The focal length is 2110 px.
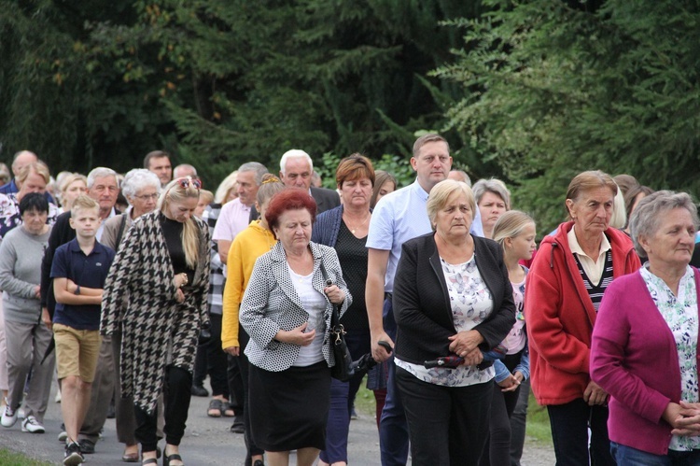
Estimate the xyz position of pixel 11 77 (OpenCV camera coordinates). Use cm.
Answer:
(-744, -341, 4637)

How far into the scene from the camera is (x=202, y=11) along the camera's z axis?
4575cm

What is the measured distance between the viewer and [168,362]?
615 inches

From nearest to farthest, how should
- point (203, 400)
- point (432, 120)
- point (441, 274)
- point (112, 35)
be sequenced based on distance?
point (441, 274), point (203, 400), point (432, 120), point (112, 35)

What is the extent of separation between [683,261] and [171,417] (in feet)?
21.2

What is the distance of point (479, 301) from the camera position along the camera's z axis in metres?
11.7

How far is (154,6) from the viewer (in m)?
47.6

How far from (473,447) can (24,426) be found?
27.1ft

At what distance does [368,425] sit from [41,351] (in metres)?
3.26

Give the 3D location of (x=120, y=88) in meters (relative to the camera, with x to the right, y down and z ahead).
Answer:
(-5.46, -3.45, 50.25)

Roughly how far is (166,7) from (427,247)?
120 ft

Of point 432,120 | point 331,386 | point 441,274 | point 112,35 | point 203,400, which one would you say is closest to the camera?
point 441,274

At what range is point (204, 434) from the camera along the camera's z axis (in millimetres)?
19344

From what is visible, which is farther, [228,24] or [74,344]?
[228,24]

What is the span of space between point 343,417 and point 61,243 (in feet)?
15.6

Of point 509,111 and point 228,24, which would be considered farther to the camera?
point 228,24

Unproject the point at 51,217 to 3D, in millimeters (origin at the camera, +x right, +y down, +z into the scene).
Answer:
(-3044, -162, 21516)

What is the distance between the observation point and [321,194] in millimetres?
18562

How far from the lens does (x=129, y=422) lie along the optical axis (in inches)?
659

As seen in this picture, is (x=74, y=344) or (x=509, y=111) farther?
(x=509, y=111)

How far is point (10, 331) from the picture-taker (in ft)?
65.3

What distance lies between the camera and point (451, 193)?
1206 cm

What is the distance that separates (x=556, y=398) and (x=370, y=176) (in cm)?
425
